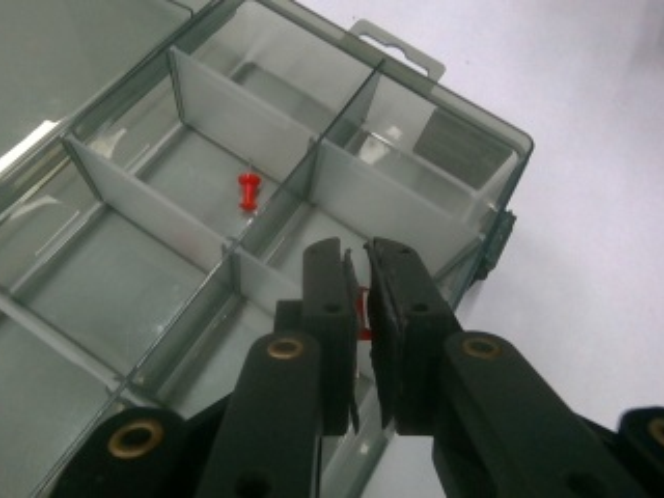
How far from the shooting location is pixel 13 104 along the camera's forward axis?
176 millimetres

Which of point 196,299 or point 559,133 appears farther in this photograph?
point 559,133

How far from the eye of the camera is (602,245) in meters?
0.206

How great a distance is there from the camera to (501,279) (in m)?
0.190

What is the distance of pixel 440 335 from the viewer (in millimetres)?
75

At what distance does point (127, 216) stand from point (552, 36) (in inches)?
9.60

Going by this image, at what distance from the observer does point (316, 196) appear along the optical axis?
178mm

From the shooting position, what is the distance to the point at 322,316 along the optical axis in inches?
2.87

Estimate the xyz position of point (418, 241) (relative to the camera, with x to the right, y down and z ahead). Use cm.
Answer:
(3.1, -0.3, 16.7)

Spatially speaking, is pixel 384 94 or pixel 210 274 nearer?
pixel 210 274

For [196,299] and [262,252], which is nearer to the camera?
[196,299]

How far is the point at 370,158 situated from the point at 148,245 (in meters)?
0.101

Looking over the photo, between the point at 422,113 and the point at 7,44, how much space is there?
0.179 m

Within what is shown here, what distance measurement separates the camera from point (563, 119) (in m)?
0.232

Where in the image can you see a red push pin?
(364, 316)

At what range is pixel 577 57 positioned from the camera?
0.252m

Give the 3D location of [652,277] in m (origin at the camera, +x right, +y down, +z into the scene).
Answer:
(0.141, 0.012, 0.204)

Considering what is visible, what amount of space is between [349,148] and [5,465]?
0.556 ft
